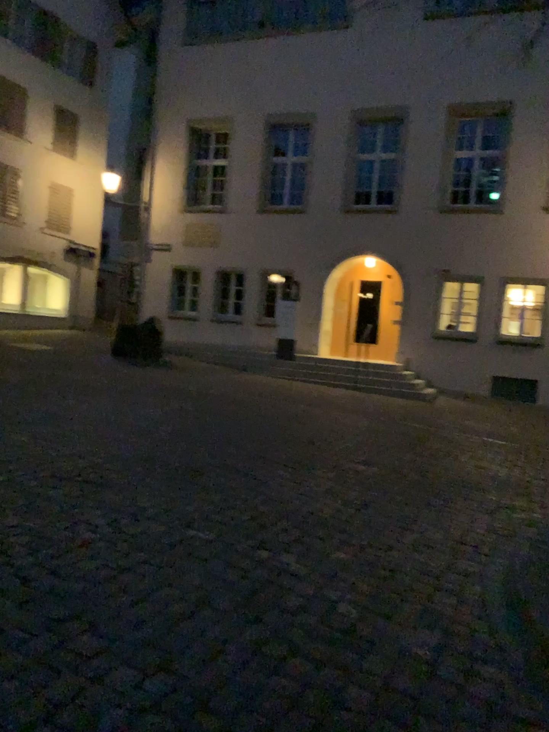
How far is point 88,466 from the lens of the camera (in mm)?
4742

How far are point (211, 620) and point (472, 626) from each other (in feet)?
3.90

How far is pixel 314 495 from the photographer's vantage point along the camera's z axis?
476cm

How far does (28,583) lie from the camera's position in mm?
2748

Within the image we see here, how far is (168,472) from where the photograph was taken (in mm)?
4879

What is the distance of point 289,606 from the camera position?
2.82 metres

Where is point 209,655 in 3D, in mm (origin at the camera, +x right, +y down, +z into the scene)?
(-247, 1134, 2320)

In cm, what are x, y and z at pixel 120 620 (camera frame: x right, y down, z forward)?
(-63, 108, 251)

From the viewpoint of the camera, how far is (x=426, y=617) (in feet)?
9.30

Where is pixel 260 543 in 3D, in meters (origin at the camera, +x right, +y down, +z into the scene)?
(-0.08, 1.10, 3.60)

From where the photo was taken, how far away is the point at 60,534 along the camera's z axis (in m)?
3.35

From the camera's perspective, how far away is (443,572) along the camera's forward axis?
3447 millimetres

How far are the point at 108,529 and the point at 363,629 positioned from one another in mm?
1604

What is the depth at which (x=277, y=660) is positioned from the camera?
2.35 metres

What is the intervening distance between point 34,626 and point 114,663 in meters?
0.42
